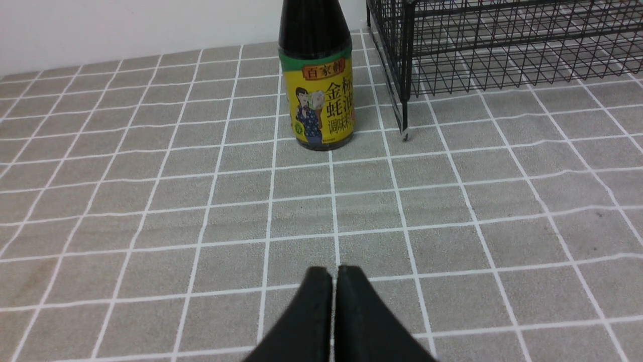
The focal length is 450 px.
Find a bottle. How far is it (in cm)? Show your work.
Position in the image: (319, 86)
Edge pixels: (282, 76), (352, 73)
Apparent span = √((352 - 282)² + (76 - 73)²) = 70 px
Physical span ≈ 5.4 cm
Distance = focal length × physical span / apparent span = 450 × 5.4 / 70 = 34.7 cm
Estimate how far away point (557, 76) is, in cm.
45.1
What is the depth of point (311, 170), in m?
0.372
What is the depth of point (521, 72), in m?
0.459
